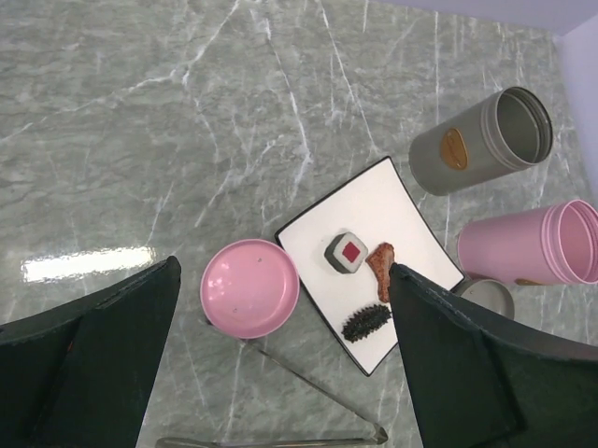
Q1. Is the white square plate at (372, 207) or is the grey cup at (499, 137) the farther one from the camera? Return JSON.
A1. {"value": "white square plate"}

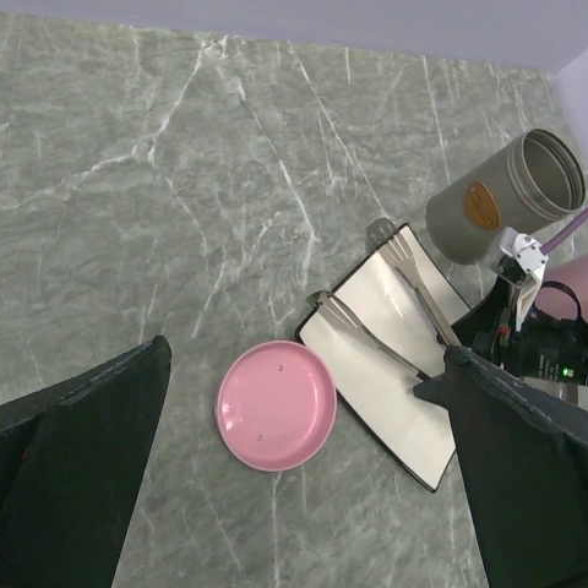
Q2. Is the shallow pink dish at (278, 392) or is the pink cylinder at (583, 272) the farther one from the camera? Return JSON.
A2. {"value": "pink cylinder"}

